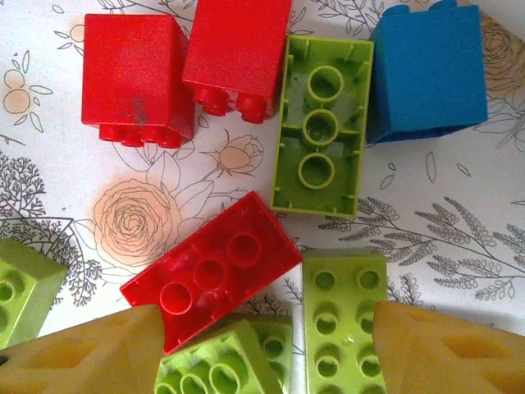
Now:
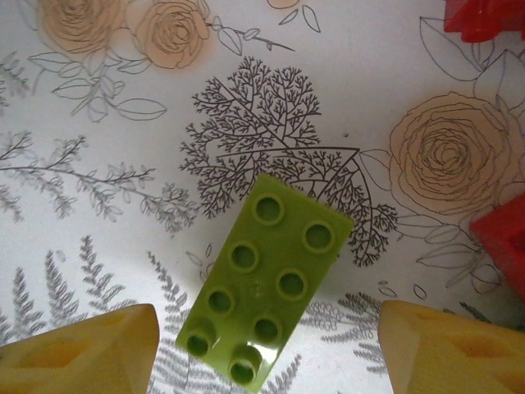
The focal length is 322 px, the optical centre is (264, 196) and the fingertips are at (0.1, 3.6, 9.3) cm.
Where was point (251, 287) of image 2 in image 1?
out of view
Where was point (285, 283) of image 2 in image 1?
out of view
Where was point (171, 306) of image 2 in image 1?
out of view
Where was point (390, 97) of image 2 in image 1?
[93, 181]
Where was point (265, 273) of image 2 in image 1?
out of view
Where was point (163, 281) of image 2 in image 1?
out of view
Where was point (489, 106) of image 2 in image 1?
[156, 189]
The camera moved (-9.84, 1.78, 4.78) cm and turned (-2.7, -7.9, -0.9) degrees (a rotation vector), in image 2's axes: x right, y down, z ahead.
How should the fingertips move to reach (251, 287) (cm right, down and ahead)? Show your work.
In image 1: out of view, so can't triangulate
Depth by eye ≈ 9.8 cm
Right of the camera = (x − centre x) × depth / focal length = (251 − 264) × 9.8 / 322 = -0.4 cm
Down from the camera = (y − centre y) × depth / focal length = (287 − 196) × 9.8 / 322 = 2.8 cm
Offset = (right, down, depth) − fingertips = (-0.4, 2.8, 9.8) − (0.1, 3.6, 9.3) = (-0.5, -0.8, 0.5) cm
Between the fingers? maybe
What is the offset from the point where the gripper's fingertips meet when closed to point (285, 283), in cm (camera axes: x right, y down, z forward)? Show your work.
In image 1: out of view, so can't triangulate
Depth by eye ≈ 9.6 cm
Right of the camera = (x − centre x) × depth / focal length = (285 − 264) × 9.6 / 322 = 0.6 cm
Down from the camera = (y − centre y) × depth / focal length = (283 − 196) × 9.6 / 322 = 2.6 cm
Offset = (right, down, depth) − fingertips = (0.6, 2.6, 9.6) − (0.1, 3.6, 9.3) = (0.5, -1.0, 0.3) cm
Between the fingers? maybe
